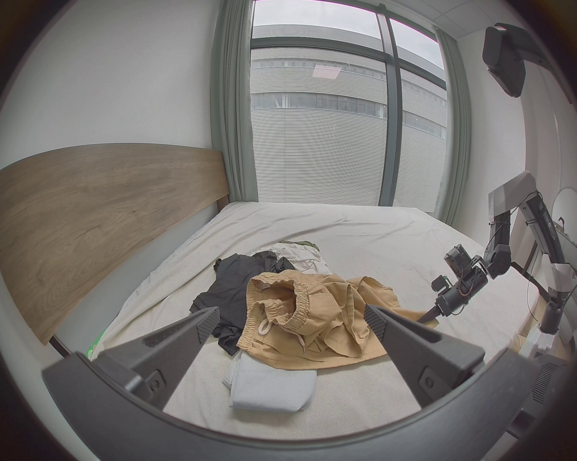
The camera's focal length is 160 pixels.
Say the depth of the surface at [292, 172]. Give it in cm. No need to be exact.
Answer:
143 centimetres
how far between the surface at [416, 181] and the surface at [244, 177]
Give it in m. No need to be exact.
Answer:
1.78 metres
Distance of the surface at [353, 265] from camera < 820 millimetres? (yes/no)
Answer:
yes
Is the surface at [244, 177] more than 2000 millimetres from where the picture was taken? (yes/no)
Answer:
no
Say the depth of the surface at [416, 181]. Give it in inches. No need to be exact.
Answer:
53 inches
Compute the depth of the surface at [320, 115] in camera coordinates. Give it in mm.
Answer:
1232 millimetres
